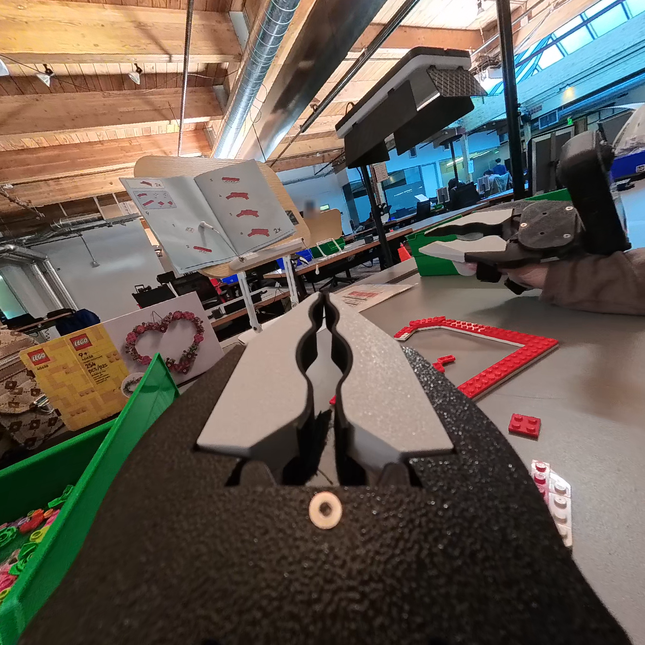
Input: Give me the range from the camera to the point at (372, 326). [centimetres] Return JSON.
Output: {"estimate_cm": 10.7}
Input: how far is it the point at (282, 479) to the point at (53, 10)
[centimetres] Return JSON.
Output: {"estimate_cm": 410.5}
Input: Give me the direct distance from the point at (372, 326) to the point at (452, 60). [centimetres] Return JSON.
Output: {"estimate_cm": 75.5}
